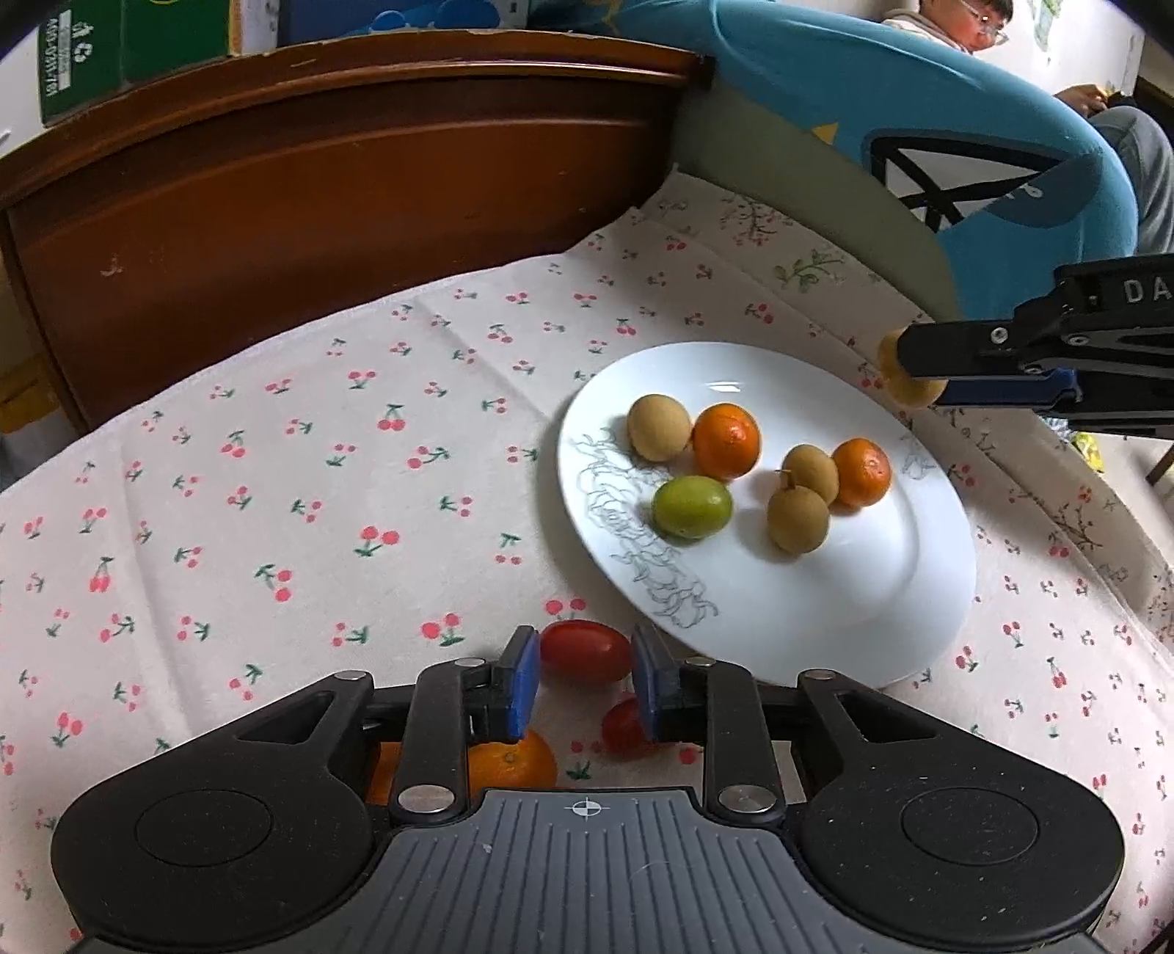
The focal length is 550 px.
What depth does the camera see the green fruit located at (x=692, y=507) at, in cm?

Approx. 20.2 centimetres

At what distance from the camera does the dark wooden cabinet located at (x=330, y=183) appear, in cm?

Approx. 24.7 centimetres

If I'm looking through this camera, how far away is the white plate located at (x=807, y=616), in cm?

Approx. 19.4 centimetres

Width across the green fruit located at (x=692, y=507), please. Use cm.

Approx. 3.2 centimetres

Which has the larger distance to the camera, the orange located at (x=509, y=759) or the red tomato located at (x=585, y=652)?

The red tomato

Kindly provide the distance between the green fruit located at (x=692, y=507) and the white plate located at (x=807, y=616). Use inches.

Approx. 2.4 inches

